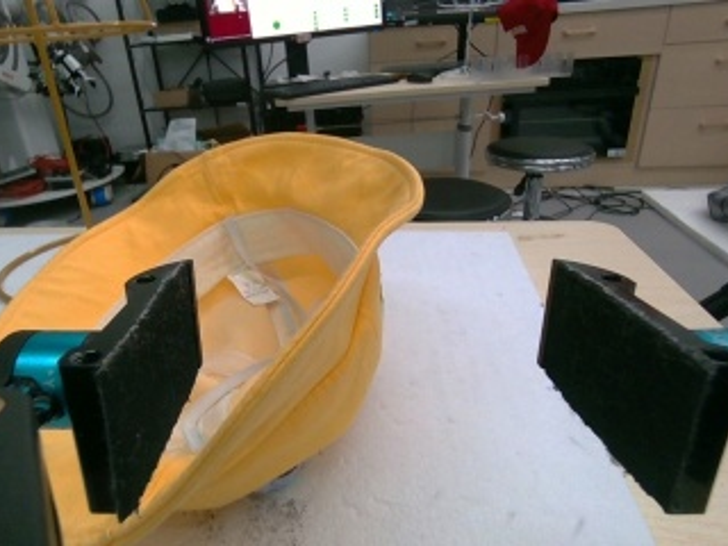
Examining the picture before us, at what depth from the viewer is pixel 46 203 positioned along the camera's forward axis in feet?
8.730

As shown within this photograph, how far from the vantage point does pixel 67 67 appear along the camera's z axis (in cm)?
256.8

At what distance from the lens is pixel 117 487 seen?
0.226ft

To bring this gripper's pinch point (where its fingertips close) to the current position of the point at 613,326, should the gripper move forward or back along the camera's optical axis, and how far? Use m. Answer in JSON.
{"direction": "back", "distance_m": 0.026}

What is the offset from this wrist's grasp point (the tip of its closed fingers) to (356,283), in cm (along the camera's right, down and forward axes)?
(-0.1, -0.3, 3.1)

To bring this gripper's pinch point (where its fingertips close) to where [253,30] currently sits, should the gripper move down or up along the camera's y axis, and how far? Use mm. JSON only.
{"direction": "up", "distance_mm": 821}

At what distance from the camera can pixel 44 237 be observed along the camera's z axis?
1.509 feet

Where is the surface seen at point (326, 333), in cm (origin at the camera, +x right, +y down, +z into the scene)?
(-1.1, 1.7, 14.1)

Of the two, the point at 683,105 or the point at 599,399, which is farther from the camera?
the point at 683,105

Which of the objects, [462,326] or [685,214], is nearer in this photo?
[462,326]

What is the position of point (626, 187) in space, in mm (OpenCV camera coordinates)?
(1302, -426, 2586)

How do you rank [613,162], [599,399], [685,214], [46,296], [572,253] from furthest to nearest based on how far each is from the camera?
[613,162], [685,214], [572,253], [46,296], [599,399]

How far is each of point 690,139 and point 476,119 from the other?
118.3cm

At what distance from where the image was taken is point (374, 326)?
18.8 cm

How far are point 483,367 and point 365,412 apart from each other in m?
0.071

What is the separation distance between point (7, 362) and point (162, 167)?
276.7 cm

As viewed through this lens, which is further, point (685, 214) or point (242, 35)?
point (685, 214)

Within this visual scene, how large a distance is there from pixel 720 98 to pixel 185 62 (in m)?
2.918

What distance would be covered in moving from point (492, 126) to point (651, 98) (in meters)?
0.733

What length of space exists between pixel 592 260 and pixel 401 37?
2260 millimetres

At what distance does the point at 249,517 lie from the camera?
0.186 metres

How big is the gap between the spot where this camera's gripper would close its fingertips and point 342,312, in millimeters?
31

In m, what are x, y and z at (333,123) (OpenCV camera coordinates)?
(-0.165, -0.774, 2.563)

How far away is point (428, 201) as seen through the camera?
1.211 metres

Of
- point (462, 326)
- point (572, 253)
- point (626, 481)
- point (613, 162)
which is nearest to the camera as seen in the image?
point (626, 481)

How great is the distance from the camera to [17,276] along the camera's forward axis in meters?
0.379

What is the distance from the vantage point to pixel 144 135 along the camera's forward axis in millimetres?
2929
